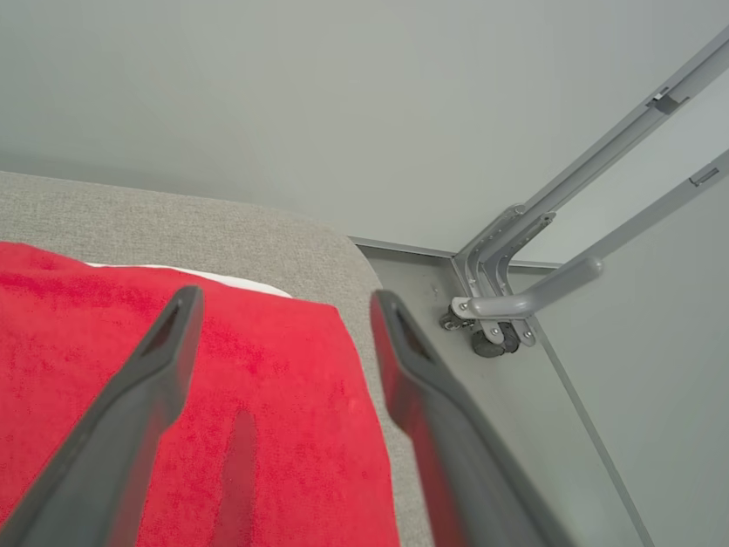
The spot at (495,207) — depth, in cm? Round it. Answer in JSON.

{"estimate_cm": 92}

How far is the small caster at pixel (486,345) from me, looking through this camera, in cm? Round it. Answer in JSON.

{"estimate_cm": 81}

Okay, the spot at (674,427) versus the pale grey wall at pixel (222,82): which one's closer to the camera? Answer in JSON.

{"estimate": "pale grey wall at pixel (222,82)"}

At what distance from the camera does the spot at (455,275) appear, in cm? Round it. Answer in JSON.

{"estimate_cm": 92}

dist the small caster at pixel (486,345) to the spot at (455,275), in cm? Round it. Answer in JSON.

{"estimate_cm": 17}

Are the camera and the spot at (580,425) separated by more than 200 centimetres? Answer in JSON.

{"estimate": false}

